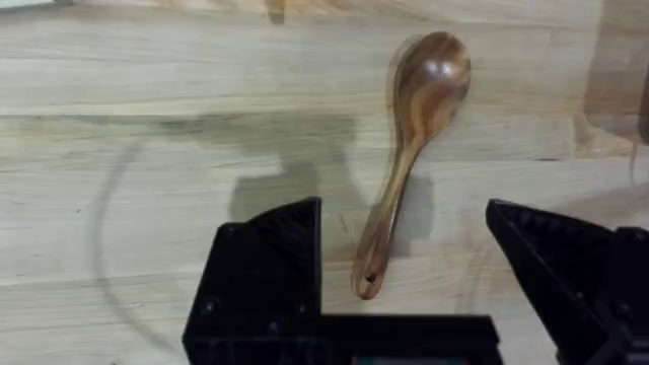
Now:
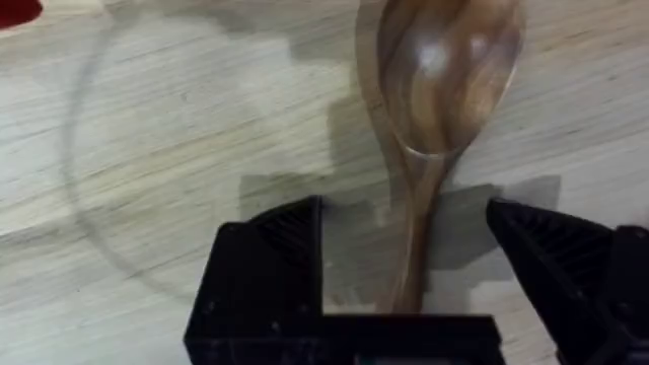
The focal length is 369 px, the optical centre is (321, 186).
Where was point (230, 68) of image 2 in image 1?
[319, 64]
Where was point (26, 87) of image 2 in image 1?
[203, 39]
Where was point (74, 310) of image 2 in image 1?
[170, 182]
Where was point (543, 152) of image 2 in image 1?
[471, 157]
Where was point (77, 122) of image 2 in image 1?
[224, 66]
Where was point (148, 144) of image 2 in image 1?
[261, 90]
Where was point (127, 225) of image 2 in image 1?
[229, 134]
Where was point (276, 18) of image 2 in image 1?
[350, 48]
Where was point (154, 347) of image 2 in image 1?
[214, 223]
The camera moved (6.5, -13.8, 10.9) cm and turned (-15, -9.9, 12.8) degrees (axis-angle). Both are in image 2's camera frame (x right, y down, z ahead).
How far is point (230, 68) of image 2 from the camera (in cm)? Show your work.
In image 1: (319, 64)
Lens distortion: small
With the camera's turn undone = (319, 64) rotated by (15, 9.9, -12.8) degrees = (344, -61)
Disparity in y = -61 - 68 = -129 px
Pixels from centre = -61 - 186 = -247 px
Depth = (focal length · move down - pixels from centre · move ahead) / disparity = (369 · (-13.8) - (-247) · 10.9) / (-129) = (-5092.2 - (-2692.3)) / (-129) = -2399.9 / (-129) = 18.6 cm
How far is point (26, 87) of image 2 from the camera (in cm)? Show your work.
In image 1: (203, 39)
Lens distortion: small
With the camera's turn undone = (203, 39) rotated by (15, 9.9, -12.8) degrees = (215, -49)
Disparity in x = 215 - 26 = 189 px
Pixels from centre = 215 - 321 = -106 px
Depth = (focal length · move right - pixels from centre · move ahead) / disparity = (369 · 6.5 - (-106) · 10.9) / 189 = (2398.5 - (-1155.4)) / 189 = 3553.9 / 189 = 18.8 cm
